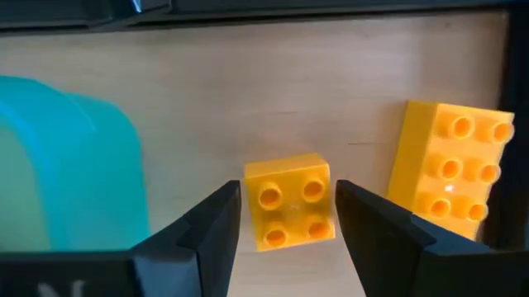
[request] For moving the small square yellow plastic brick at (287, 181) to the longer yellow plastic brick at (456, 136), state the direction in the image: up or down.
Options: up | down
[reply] up
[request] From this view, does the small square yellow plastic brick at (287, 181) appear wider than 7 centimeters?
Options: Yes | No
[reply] No
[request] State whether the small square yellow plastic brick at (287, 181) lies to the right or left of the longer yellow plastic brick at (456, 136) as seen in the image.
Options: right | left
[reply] left
